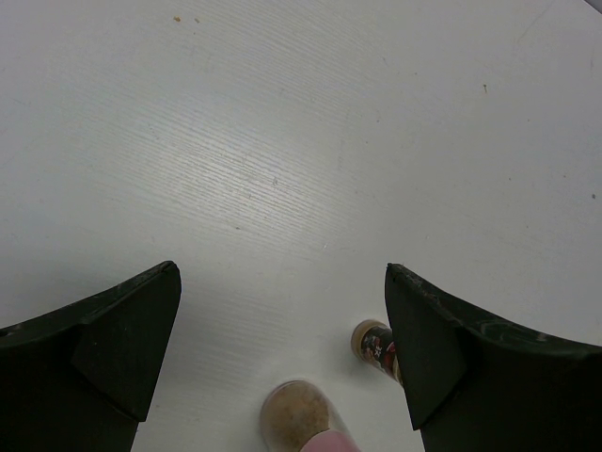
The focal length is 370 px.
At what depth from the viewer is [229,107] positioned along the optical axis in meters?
0.309

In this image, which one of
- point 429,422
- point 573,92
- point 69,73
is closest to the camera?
point 429,422

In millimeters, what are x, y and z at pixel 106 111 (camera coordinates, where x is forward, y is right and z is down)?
(279, -143, -90)

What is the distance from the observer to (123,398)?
102 millimetres

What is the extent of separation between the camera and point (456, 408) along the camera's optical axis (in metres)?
0.082

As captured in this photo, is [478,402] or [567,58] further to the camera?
[567,58]

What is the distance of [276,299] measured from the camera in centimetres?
32.3

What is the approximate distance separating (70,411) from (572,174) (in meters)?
0.534

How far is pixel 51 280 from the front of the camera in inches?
10.57

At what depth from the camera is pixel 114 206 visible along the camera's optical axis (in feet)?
0.924

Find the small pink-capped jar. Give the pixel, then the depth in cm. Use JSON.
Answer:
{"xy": [299, 415], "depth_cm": 29.6}

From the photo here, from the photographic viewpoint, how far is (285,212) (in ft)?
1.066

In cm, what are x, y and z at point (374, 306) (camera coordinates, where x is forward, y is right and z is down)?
(35.4, 7.7, 7.4)

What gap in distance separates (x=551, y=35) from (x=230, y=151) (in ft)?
1.321

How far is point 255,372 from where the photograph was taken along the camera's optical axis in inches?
12.50

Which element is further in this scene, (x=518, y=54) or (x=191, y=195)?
(x=518, y=54)

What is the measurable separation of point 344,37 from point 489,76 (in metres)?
0.173

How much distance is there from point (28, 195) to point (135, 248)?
82 mm
